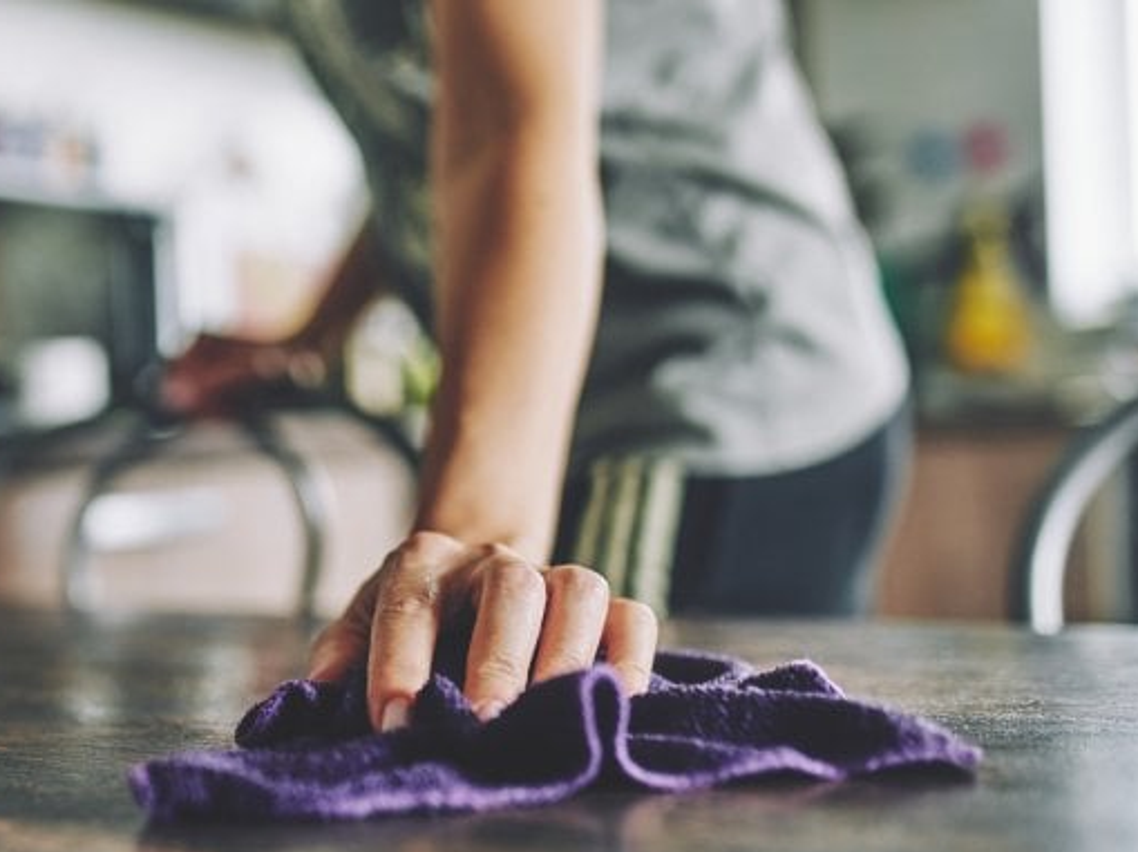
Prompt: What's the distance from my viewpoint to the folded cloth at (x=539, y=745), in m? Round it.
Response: 0.7 meters

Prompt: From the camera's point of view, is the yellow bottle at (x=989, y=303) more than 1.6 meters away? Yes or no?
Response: Yes

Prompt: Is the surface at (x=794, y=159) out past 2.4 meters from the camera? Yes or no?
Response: No

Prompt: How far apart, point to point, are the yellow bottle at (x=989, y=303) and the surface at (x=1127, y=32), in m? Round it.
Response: 0.4 meters

